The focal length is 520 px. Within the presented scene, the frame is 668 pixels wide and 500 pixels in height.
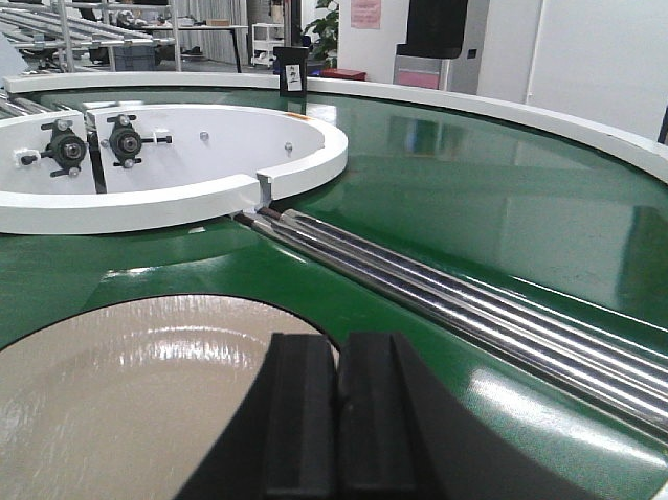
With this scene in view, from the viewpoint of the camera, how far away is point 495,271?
1.727ft

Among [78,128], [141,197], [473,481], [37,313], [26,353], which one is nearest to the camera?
[473,481]

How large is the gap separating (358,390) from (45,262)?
1.657ft

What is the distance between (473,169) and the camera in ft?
2.782

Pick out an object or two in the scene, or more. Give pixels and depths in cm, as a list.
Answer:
- disk (126, 396): 30.8 cm

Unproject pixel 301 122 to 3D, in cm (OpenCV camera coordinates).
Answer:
(-6.2, -24.1, 97.2)

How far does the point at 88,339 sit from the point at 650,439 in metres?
0.356

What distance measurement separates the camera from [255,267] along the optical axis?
52.1 cm

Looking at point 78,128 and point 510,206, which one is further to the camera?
point 78,128

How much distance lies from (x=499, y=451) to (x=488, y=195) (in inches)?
27.55

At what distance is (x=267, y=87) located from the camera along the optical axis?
1.505 meters

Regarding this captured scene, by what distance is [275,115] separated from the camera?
1022 mm

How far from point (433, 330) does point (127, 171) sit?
2.685 ft

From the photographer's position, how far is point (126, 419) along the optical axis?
0.967 ft

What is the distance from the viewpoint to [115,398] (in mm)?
306

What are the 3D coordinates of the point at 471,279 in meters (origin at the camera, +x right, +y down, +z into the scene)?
(0.135, 0.029, 0.511)

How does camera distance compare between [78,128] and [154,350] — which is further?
[78,128]

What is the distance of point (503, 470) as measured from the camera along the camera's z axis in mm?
72
